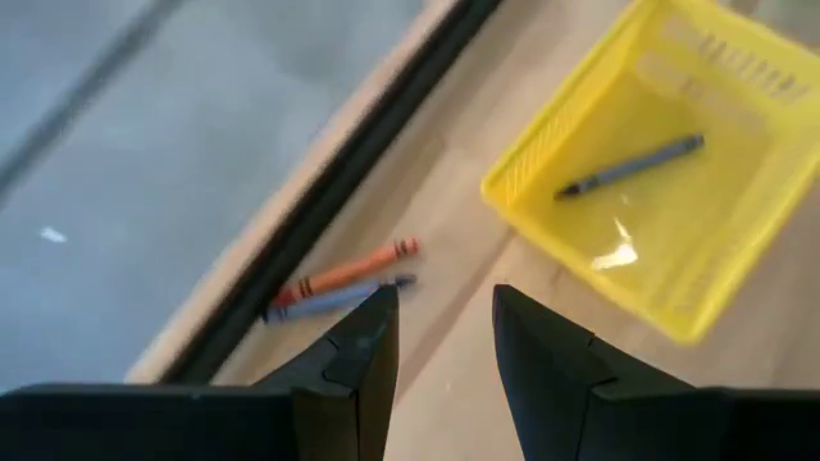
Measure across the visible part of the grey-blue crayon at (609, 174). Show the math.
Actual size: about 9.0 cm
Opposite edges: (556, 195), (702, 139)
Apparent size = sqrt((702 - 556)^2 + (195 - 139)^2) = 156 px
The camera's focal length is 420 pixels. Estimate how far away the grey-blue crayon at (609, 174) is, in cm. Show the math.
Distance = focal length * actual size / apparent size = 420 * 9.0 / 156 = 24.2 cm
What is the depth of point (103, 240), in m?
1.024
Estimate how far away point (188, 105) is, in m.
1.085
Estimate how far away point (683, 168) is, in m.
0.241
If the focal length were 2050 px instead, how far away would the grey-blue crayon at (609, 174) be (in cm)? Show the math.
Distance = focal length * actual size / apparent size = 2050 * 9.0 / 156 = 118.3 cm
